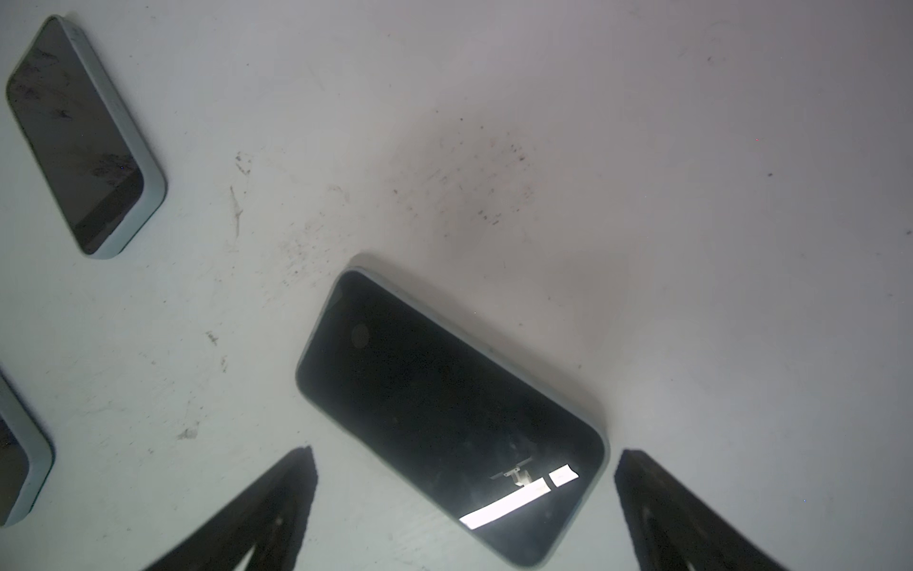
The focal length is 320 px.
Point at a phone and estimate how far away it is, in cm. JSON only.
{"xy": [492, 448], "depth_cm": 15.0}
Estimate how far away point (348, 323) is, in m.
0.166
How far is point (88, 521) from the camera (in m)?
0.230
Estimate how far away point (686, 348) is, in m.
0.138
